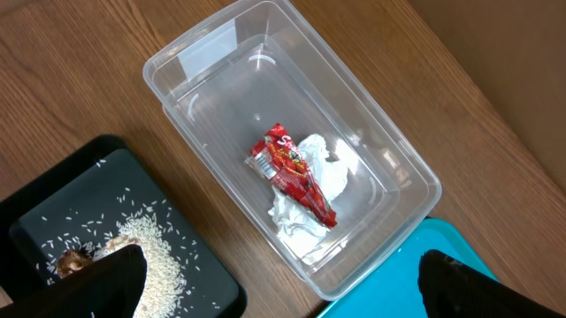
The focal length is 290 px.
**Question:** How far should the end effector advance along its axis to be level with the red wrapper?
A. 0.148 m B. 0.095 m C. 0.232 m D. 0.060 m
**Answer:** C

**Question:** How far left/right must the TCP travel to sit in line with the red wrapper?
**Answer:** 0.009 m left

